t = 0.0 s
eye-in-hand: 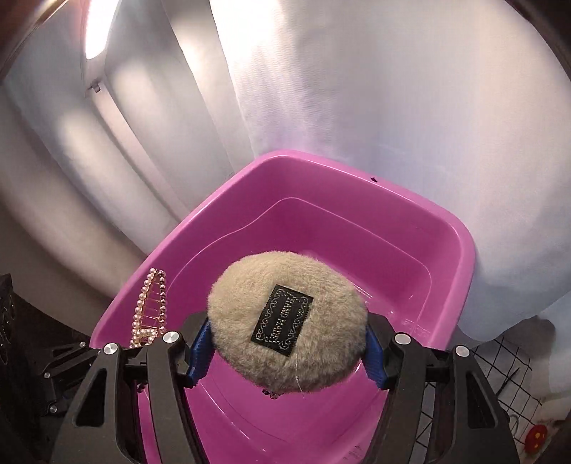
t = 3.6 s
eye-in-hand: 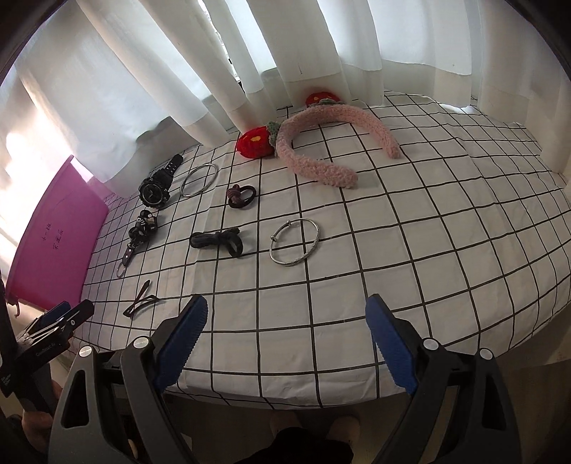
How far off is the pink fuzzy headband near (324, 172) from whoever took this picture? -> 223 millimeters
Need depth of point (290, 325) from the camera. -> 174 millimeters
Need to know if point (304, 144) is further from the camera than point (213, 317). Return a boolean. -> True
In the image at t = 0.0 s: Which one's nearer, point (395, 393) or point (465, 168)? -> Point (395, 393)
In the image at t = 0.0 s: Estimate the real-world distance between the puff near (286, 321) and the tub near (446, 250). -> 153 millimeters
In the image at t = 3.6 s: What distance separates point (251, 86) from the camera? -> 280 millimeters
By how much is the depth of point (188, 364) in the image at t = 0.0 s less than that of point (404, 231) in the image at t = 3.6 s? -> 118 millimeters
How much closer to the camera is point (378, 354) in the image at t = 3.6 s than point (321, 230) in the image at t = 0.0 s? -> 156 millimeters
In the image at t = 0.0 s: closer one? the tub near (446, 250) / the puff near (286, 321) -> The puff
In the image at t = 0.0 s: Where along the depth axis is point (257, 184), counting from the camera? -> 255 millimeters
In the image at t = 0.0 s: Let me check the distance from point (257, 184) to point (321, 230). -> 106 millimeters
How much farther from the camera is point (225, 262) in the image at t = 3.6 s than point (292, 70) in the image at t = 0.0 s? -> 90 millimeters
